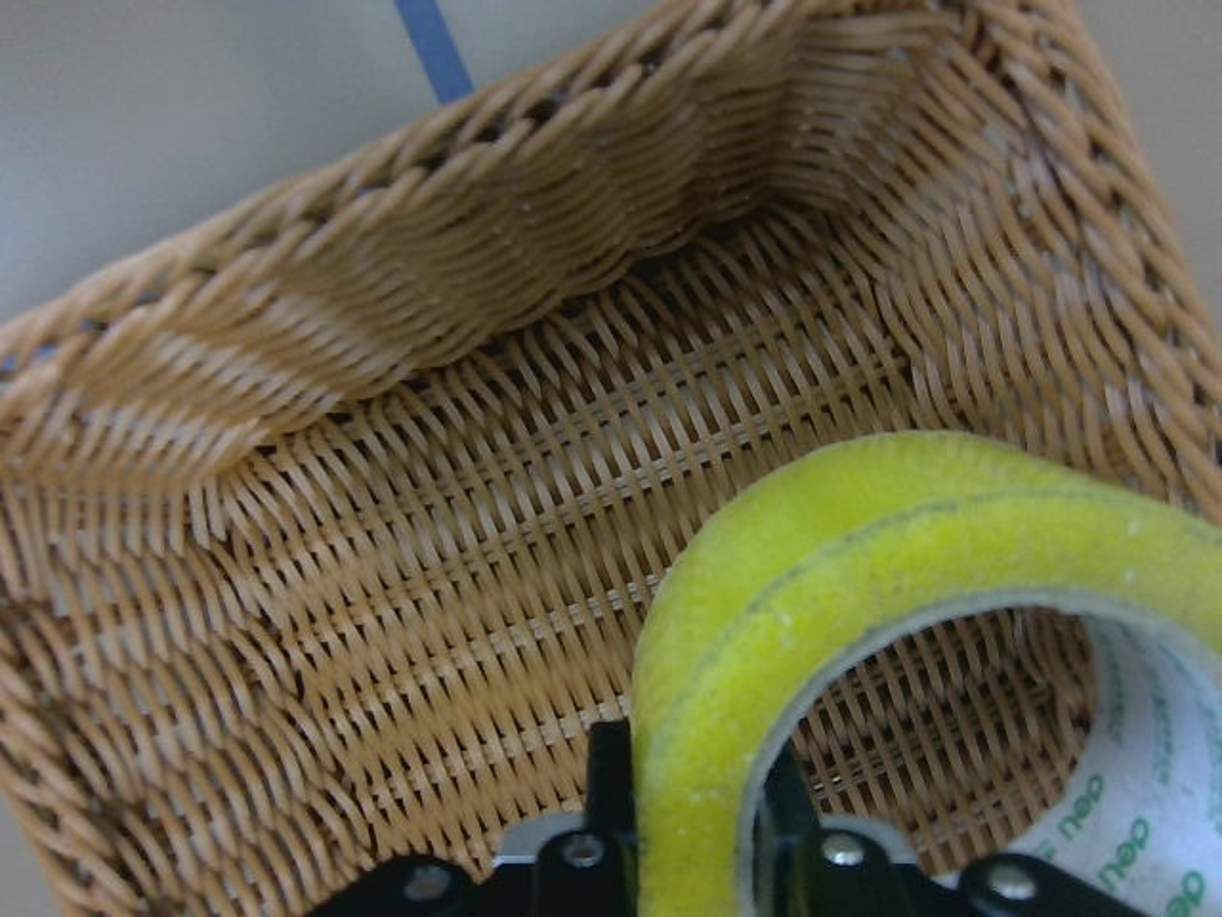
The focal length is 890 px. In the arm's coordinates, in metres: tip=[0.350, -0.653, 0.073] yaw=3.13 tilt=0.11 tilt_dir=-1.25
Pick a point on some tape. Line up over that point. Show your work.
Tape: at (875, 539)
Going straight down, the gripper lands at: (684, 779)
Error right in the image ≈ 0.024 m
Error up in the image ≈ 0.047 m
Image right, in the arm's axes = (cos(yaw), sin(yaw)) = (cos(3.13), sin(3.13)) = (-1.000, 0.012)
Image up, in the arm's axes = (-sin(yaw), cos(yaw)) = (-0.012, -1.000)
Move = error right × image right + error up × image up = 0.024 × (-1.000, 0.012) + 0.047 × (-0.012, -1.000) = (-0.025, -0.047) m
Goal = tip + move = (0.350, -0.653) + (-0.025, -0.047) = (0.325, -0.700) m
Distance to move = √((-0.025)² + (-0.047)²) = 0.053 m
Lined up already (within 0.02 m)? 0.053 ≥ 0.02, so no
